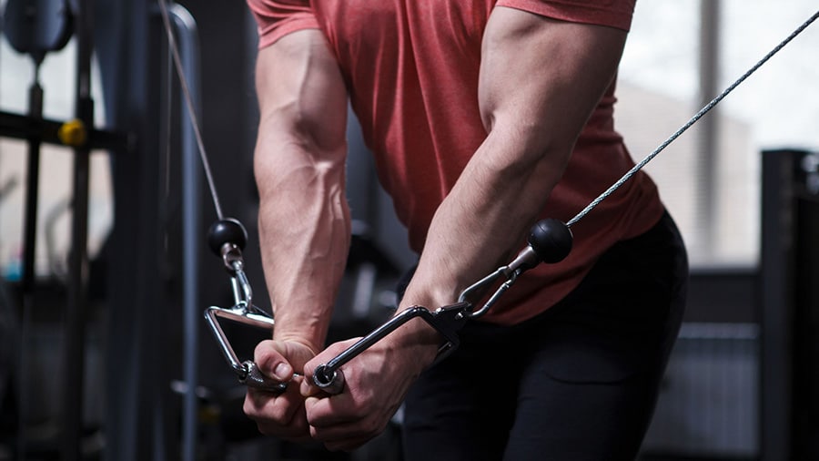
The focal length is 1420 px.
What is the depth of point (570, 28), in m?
1.855
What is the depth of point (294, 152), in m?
2.094
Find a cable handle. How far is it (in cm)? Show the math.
Location: (457, 313)
Edges: (317, 384), (571, 235)
Span in the image = √((571 − 317)² + (384 − 235)²) = 294 px
Actual span ≈ 37.0 cm
Distance from the camera = focal length × actual span / span in the image = 1420 × 37.0 / 294 = 178.7 cm
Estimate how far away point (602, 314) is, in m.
2.055
